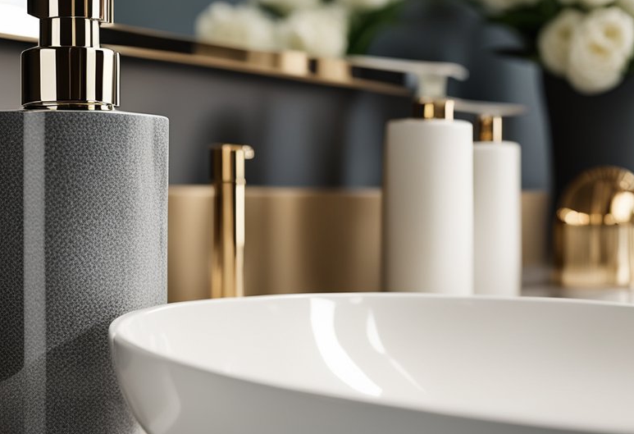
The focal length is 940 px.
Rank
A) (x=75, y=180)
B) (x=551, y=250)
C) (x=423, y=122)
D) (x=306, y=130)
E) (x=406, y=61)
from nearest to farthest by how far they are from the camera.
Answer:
(x=75, y=180)
(x=423, y=122)
(x=306, y=130)
(x=406, y=61)
(x=551, y=250)

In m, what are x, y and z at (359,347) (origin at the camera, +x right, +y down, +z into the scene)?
(0.02, 0.07, 0.47)

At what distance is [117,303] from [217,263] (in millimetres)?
235

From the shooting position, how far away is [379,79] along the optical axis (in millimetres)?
918

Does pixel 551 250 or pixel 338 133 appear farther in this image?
pixel 551 250

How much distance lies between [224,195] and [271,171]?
181 mm

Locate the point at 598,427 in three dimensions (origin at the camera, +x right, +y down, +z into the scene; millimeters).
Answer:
(67, 50, 226)

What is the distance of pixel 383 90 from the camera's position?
0.93 m

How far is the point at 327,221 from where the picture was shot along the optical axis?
828 millimetres

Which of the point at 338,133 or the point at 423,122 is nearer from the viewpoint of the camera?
the point at 423,122

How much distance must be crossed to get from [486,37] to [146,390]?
0.98m

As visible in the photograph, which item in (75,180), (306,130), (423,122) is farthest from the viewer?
(306,130)

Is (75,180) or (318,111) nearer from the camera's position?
(75,180)

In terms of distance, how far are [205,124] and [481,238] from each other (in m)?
0.25

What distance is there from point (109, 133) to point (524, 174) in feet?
3.03

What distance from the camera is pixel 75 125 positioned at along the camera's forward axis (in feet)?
1.29

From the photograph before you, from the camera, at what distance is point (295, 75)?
83cm

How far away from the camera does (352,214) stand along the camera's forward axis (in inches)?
33.7

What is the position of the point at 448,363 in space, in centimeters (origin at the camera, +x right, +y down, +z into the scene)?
(7, 7, 48)

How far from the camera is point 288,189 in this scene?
32.3 inches

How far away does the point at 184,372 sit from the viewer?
0.92ft

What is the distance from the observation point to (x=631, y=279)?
92 cm

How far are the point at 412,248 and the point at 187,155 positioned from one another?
0.62 ft
